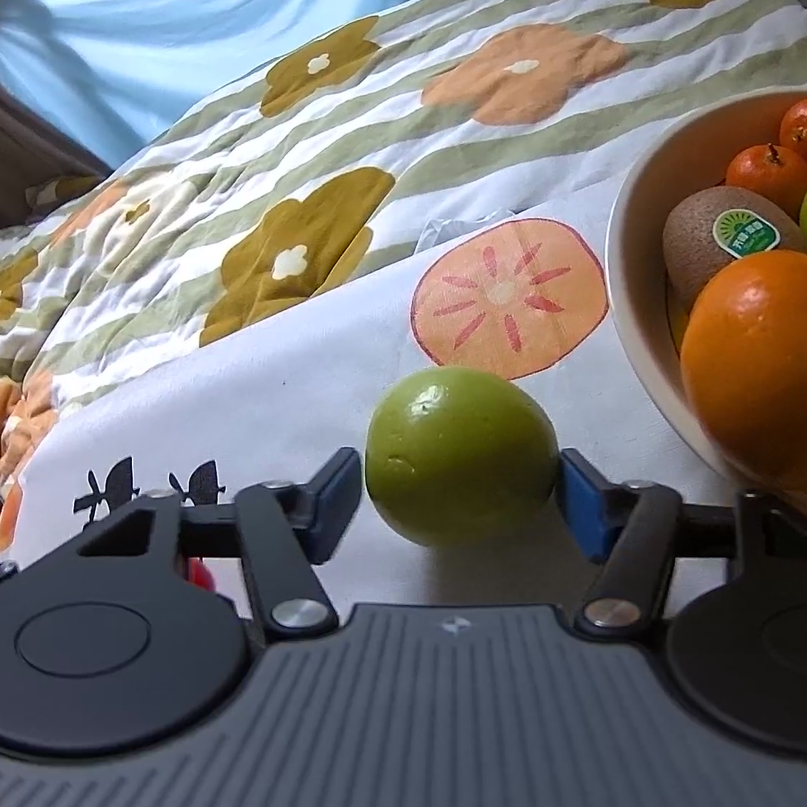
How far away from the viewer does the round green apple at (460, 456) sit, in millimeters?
118 mm
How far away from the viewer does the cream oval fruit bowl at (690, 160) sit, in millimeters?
192 mm
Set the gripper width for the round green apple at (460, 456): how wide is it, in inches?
1.8 in
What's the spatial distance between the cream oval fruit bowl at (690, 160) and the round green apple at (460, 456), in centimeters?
15.4 cm
